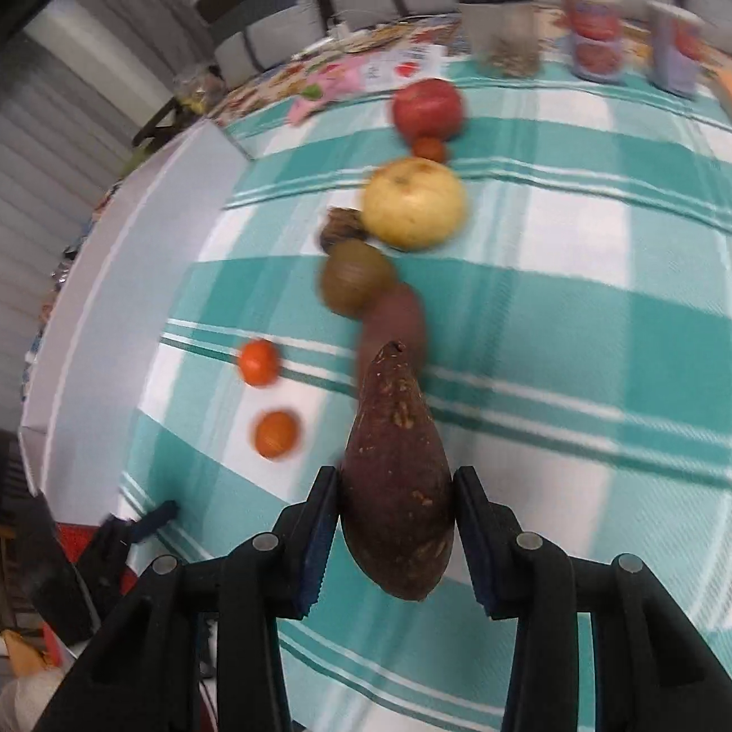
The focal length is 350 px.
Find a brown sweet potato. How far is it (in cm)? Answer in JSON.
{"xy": [397, 483], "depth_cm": 10.0}
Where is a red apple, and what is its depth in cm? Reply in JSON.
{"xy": [428, 107], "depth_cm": 20.6}
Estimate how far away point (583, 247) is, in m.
0.176
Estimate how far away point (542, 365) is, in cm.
16.9
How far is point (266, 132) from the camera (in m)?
0.391
